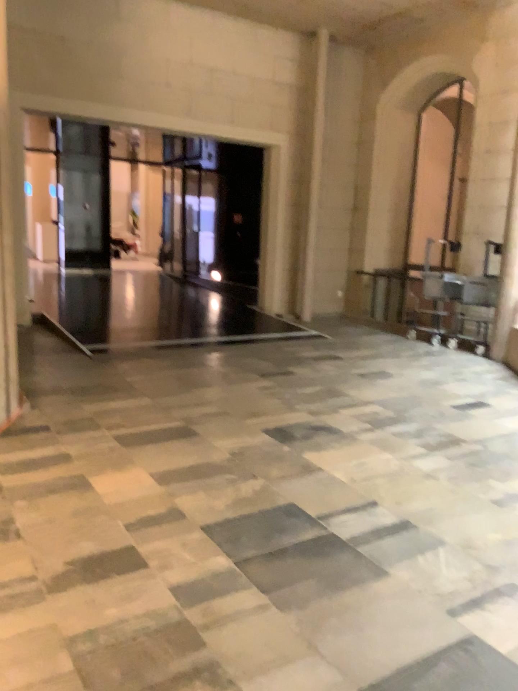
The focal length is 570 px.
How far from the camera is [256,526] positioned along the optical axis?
2953mm

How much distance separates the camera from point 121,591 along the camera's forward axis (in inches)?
94.0

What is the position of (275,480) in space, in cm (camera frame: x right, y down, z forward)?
(9, 84, 352)

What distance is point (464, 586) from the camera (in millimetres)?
2531

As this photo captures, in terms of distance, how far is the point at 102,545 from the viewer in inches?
107

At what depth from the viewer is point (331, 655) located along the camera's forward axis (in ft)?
6.79

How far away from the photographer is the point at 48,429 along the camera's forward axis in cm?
418

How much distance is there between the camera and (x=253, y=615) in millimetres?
2270

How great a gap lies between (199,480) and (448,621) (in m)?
1.64

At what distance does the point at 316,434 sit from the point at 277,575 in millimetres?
1866

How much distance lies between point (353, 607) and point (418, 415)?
2.77m

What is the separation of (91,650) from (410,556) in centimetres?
150

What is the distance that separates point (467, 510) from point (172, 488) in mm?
1689

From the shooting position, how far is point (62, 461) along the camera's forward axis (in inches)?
144

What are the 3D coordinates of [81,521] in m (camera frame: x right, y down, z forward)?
(-0.92, 0.91, 2.94)

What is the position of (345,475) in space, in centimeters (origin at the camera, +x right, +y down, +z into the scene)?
(54, 84, 364)

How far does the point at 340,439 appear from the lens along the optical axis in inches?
167
